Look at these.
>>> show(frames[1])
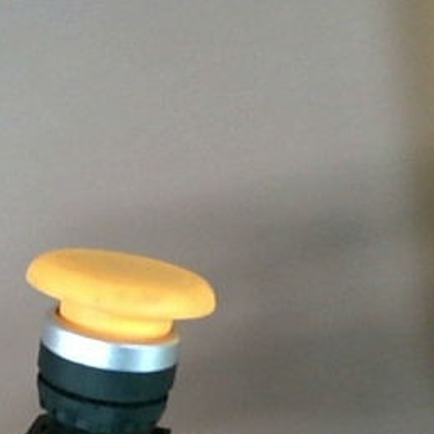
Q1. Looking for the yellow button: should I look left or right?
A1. Left.

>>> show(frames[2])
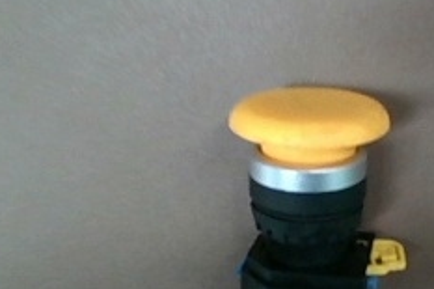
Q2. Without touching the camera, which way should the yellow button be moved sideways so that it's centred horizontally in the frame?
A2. Left.

